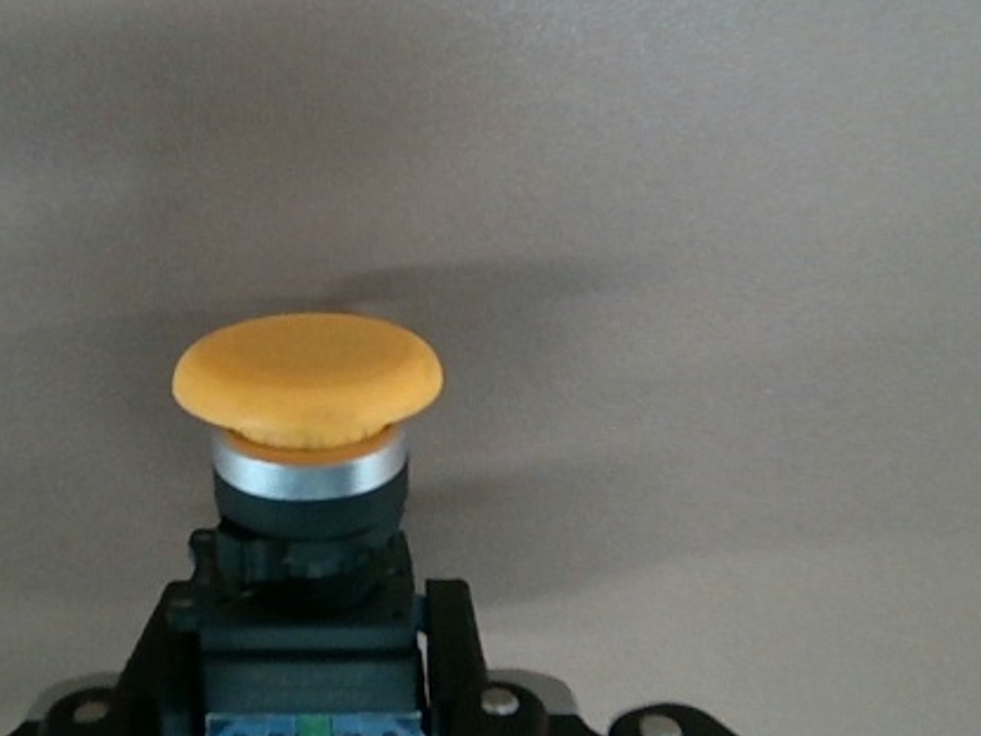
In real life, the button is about 4.2 cm long.
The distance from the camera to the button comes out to 13.9 cm.
